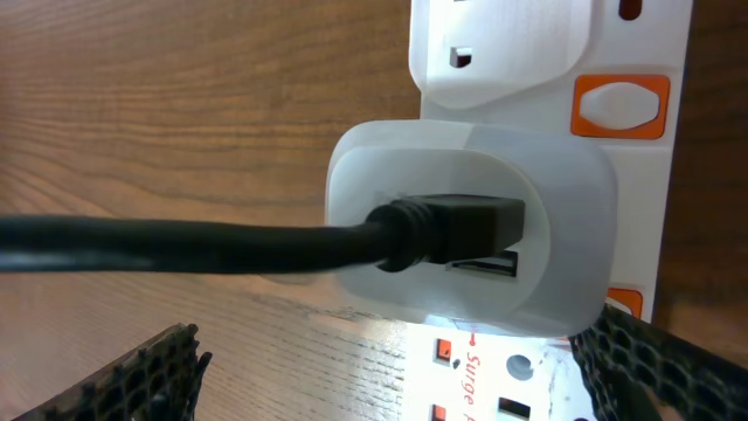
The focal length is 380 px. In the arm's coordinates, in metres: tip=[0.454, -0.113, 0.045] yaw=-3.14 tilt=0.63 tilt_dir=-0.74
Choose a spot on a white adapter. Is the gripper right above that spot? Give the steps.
White adapter: pixel (418, 157)
Where the gripper would land: (418, 314)
Error right in the picture ≈ 0.015 m
Error up in the picture ≈ 0.046 m
Picture right, in the arm's axes = (cos(yaw), sin(yaw)) = (cos(-3.14), sin(-3.14)) = (-1.000, -0.002)
Picture up, in the arm's axes = (-sin(yaw), cos(yaw)) = (0.002, -1.000)
Move = error right × picture right + error up × picture up = 0.015 × (-1.000, -0.002) + 0.046 × (0.002, -1.000) = (-0.015, -0.046) m
Target = tip + move = (0.454, -0.113) + (-0.015, -0.046) = (0.439, -0.159) m
Distance to move = √((-0.015)² + (-0.046)²) = 0.048 m
Lined up (within 0.02 m)? 0.048 ≥ 0.02, so no
